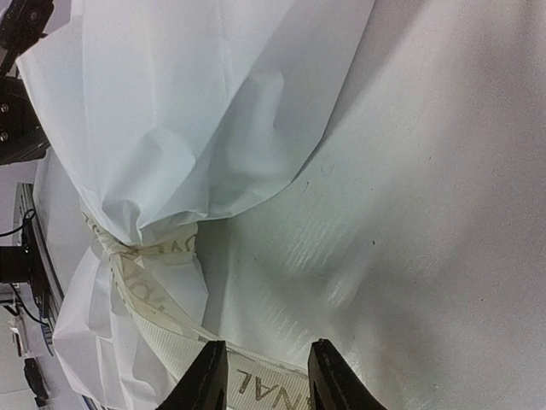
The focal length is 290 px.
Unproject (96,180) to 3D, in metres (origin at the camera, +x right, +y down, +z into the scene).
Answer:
(-0.056, -0.008, 0.086)

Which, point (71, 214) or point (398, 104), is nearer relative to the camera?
point (398, 104)

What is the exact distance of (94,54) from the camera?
6.6 centimetres

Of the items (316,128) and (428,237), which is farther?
(316,128)

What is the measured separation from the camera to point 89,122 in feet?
0.255

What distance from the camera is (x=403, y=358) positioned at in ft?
0.318

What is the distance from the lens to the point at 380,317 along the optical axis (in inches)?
4.10

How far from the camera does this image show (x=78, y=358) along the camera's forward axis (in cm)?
14.1

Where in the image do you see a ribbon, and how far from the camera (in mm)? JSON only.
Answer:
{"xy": [257, 389], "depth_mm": 94}

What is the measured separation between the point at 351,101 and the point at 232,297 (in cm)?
11.1

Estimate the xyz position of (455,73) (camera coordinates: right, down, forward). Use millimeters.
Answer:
(73, -51, 90)

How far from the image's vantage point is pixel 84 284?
0.130m

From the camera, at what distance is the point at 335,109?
0.391ft

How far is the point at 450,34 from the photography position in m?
0.090

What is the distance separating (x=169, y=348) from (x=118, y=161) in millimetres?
71

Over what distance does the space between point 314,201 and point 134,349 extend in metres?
0.111

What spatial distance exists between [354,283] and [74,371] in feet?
0.581

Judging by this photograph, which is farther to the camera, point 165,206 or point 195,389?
point 165,206
